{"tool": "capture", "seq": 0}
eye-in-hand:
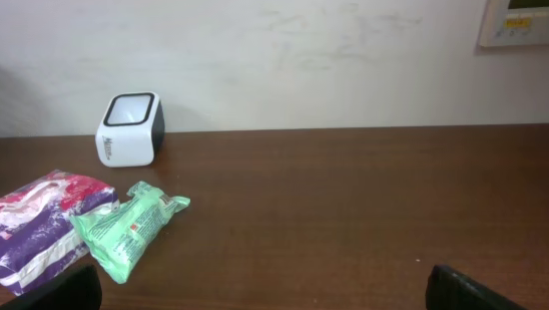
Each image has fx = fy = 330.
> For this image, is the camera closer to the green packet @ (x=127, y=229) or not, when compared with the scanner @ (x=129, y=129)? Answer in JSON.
{"estimate": true}
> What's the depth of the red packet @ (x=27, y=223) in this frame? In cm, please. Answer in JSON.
{"estimate_cm": 30.4}
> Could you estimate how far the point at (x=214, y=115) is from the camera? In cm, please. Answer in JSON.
{"estimate_cm": 63.3}
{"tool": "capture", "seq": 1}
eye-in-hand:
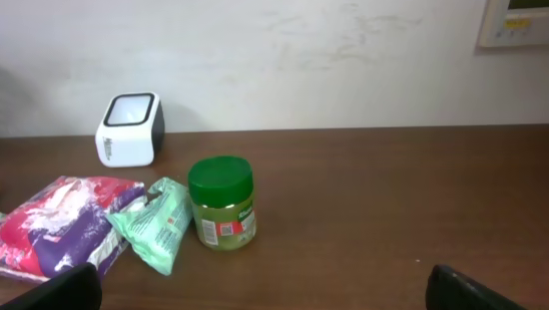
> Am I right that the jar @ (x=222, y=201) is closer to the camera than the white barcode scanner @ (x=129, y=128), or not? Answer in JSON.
{"estimate": true}
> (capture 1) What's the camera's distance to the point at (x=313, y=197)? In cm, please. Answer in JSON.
{"estimate_cm": 43.6}
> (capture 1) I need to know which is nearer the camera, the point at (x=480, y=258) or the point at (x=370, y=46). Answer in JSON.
{"estimate": "point at (x=480, y=258)"}
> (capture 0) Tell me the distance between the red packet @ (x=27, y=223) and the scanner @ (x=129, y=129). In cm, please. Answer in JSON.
{"estimate_cm": 22.5}
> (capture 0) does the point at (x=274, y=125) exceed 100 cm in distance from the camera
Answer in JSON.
{"estimate": false}
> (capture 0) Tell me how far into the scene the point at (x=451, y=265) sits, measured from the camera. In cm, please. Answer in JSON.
{"estimate_cm": 32.4}
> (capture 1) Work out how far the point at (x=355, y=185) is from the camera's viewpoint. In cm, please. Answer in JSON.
{"estimate_cm": 45.5}
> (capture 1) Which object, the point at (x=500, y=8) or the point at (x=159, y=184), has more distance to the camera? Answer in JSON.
{"estimate": "point at (x=500, y=8)"}
